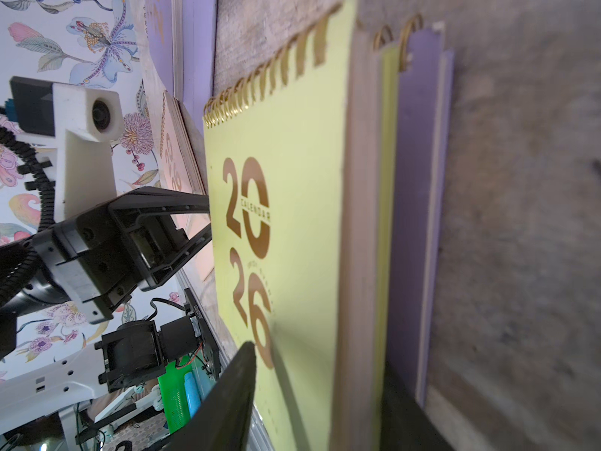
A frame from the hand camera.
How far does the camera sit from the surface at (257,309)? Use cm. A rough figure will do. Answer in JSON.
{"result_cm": 11}

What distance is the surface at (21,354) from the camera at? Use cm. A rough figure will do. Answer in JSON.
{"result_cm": 62}

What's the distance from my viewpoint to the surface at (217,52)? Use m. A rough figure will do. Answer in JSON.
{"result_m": 0.19}

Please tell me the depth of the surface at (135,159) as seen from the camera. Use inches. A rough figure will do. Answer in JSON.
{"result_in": 25}

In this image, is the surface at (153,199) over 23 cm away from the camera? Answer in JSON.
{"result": false}

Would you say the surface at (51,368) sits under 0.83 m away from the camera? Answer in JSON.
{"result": true}

